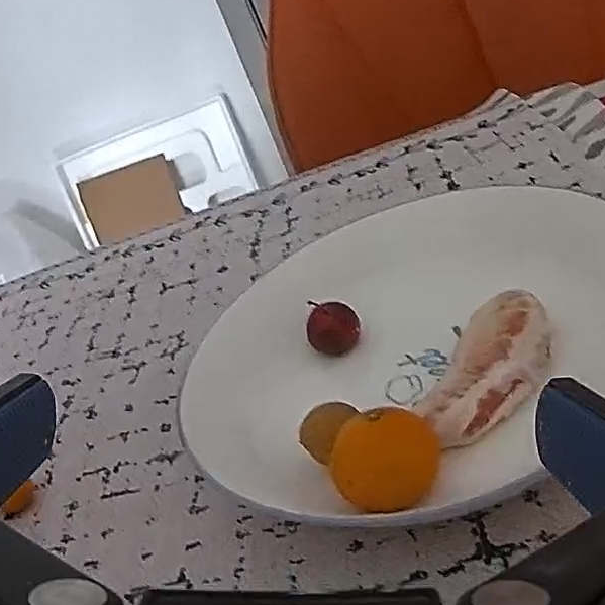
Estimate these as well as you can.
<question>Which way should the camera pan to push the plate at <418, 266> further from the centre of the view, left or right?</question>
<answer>left</answer>
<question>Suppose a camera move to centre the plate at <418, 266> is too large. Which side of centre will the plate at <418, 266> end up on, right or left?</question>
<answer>left</answer>
